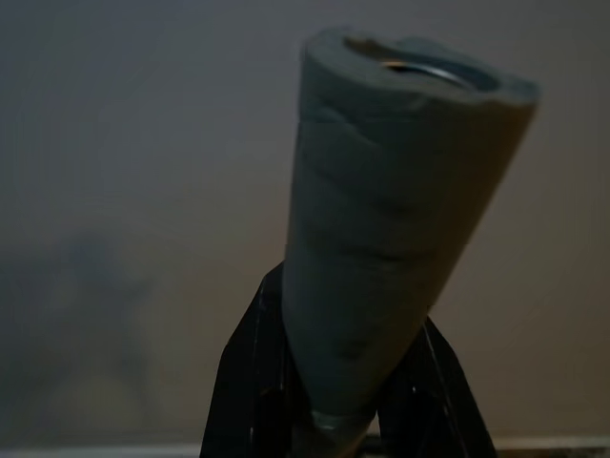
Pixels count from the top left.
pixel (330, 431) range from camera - 8 cm
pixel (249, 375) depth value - 6 cm
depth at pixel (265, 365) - 6 cm
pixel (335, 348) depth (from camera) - 6 cm
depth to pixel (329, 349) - 6 cm
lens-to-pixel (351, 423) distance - 8 cm
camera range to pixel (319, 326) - 6 cm
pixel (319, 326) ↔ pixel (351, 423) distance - 3 cm
